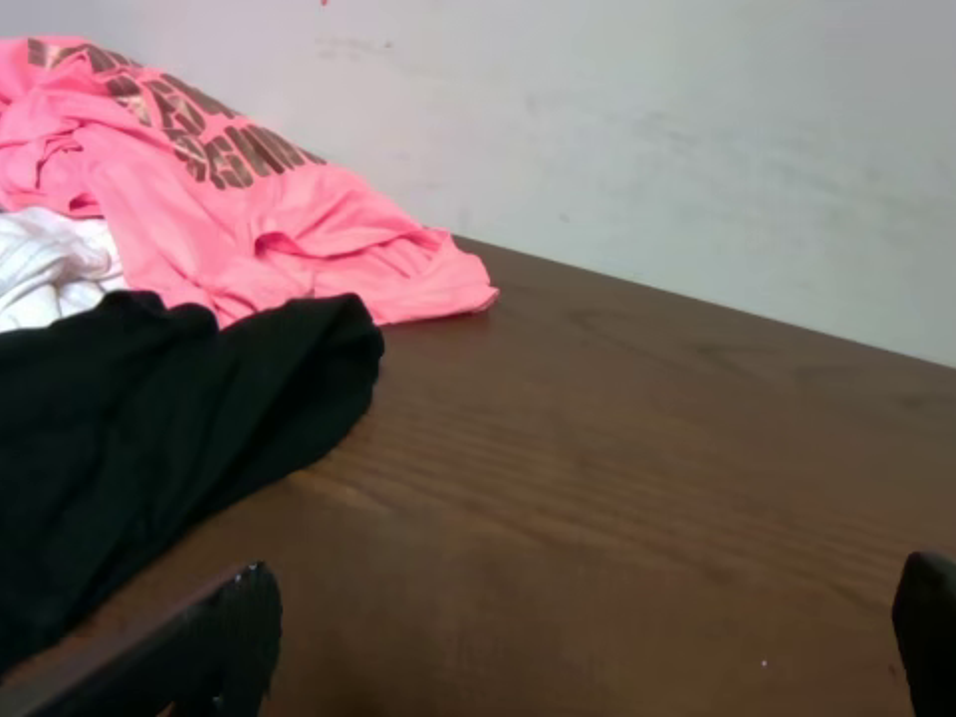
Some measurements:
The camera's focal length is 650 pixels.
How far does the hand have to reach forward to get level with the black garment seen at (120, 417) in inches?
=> Approximately 5.7 inches
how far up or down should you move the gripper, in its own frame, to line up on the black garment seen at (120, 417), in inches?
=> 2.3 inches down
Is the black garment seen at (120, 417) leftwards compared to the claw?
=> Yes
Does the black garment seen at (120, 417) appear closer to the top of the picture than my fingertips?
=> Yes
